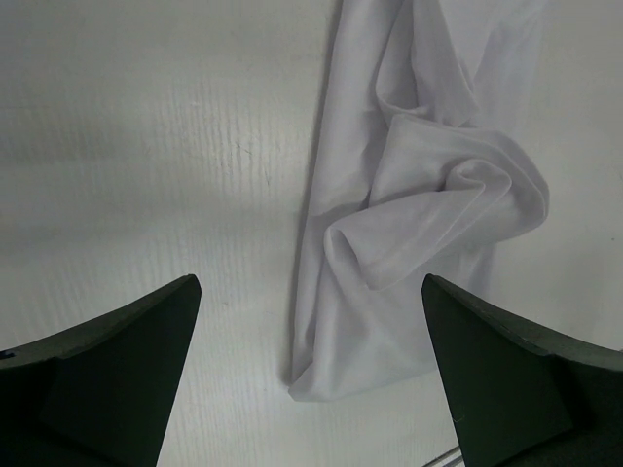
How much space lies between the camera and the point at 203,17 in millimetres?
181

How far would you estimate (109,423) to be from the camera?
0.089 meters

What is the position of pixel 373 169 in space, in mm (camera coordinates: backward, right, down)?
(-244, 42, -42)

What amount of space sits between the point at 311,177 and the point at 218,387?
138 millimetres

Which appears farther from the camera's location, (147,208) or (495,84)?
(495,84)

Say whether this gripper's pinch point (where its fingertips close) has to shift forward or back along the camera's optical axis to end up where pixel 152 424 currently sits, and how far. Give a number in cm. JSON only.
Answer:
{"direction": "back", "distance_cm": 3.8}

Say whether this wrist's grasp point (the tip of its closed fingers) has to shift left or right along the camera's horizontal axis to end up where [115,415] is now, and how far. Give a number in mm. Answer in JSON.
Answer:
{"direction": "left", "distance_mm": 42}

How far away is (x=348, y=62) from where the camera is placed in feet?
0.714

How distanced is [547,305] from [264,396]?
311 mm

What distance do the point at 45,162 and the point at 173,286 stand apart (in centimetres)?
9.0

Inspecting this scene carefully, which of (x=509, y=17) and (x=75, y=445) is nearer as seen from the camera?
(x=75, y=445)

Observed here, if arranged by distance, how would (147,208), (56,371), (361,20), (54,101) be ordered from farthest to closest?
(361,20) → (147,208) → (54,101) → (56,371)

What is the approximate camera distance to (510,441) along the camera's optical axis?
0.085 metres

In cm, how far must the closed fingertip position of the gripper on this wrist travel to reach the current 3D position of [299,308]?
10.0

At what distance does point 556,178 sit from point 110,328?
14.59 inches

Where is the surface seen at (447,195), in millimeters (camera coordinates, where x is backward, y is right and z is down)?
(-250, 91, -27)

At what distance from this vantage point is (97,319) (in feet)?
0.336

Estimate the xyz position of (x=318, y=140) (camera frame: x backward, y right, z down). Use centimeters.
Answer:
(-22.3, 0.8, -5.5)

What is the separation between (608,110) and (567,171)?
2.77 inches

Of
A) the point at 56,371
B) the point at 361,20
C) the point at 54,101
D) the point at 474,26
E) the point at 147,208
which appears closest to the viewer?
the point at 56,371

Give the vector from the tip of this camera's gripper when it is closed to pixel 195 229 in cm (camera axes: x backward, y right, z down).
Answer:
(-5.6, -5.6, -2.1)

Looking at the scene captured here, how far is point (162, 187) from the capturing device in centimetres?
19.3

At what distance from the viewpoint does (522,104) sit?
0.294 meters

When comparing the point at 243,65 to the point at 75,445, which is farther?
the point at 243,65

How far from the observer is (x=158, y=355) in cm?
11.4

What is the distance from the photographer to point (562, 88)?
0.312 meters

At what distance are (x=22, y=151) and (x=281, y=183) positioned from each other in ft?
0.387
